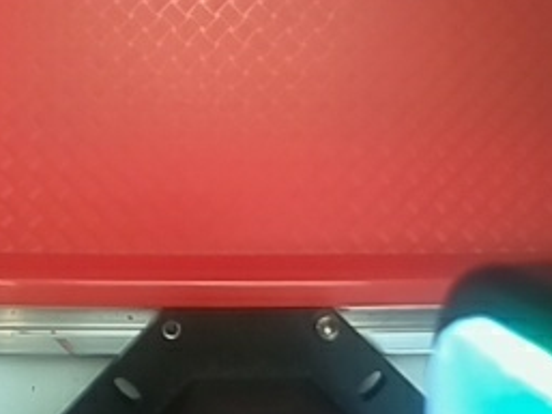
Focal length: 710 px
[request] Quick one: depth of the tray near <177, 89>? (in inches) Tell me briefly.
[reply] About 11.1 inches.
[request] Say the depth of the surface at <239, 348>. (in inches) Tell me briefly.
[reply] About 10.8 inches.
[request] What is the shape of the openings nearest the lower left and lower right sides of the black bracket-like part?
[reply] Elongated ovals
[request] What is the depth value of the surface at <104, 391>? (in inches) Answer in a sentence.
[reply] It's about 10.4 inches away.
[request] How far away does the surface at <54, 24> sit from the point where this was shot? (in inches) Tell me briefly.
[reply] 10.7 inches.
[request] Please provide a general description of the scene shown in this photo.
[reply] A red surface with a faint woven texture and a smooth raised rim fills most of the view. Below it, a black bracket-like part with several holes sits in front of a silvery metal strip. A blurred object in black and bright turquoise appears in the lower right corner.
